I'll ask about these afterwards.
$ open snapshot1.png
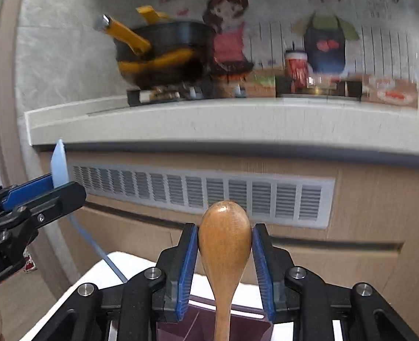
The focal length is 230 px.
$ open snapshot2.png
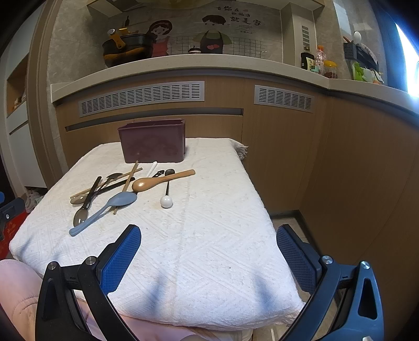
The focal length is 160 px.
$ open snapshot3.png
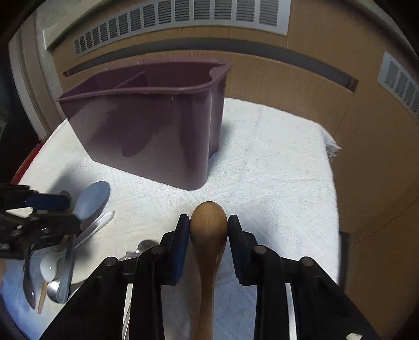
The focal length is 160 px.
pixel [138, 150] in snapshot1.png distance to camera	0.41 metres
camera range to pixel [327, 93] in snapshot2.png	0.52 metres
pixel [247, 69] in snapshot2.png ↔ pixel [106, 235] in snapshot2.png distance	0.64 metres
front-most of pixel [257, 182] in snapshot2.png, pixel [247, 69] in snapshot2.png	Pixel [247, 69] in snapshot2.png
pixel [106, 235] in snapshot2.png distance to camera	0.21 metres
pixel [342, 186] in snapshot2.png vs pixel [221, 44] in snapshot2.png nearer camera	Pixel [342, 186] in snapshot2.png
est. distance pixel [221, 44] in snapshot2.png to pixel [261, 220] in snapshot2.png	1.18 metres
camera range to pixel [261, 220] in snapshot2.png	0.25 metres
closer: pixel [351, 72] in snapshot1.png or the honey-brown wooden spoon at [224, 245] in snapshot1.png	The honey-brown wooden spoon at [224, 245] in snapshot1.png
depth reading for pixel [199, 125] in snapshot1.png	0.32 metres
